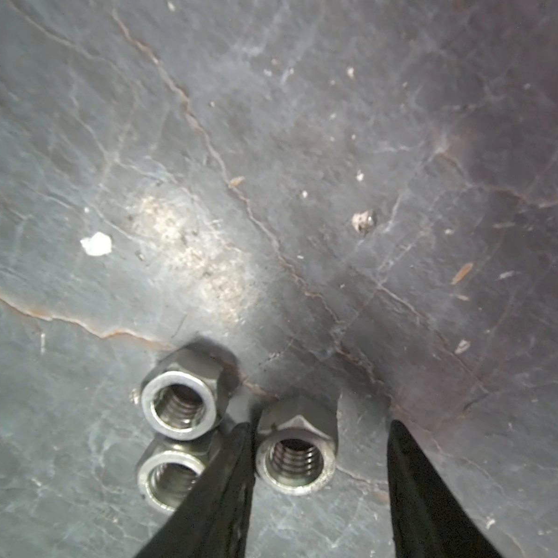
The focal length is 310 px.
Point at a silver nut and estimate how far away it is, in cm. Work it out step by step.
Pixel: (295, 427)
Endpoints: (259, 443), (337, 448)
Apparent size = √((337 − 259)² + (448 − 443)²) = 78 px
Actual size ≈ 2.2 cm
Depth = focal length × actual size ÷ apparent size = 310 × 2.2 ÷ 78 = 8.7 cm
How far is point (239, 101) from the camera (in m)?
0.076
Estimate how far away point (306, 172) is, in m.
0.080
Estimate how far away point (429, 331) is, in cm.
9.1
